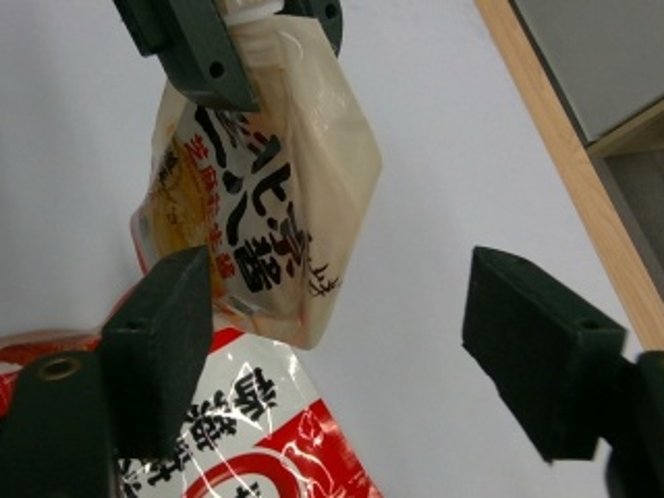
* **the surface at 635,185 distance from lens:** 1548 millimetres.
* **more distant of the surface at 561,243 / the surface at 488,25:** The surface at 488,25.
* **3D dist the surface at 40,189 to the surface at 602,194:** 515 millimetres.
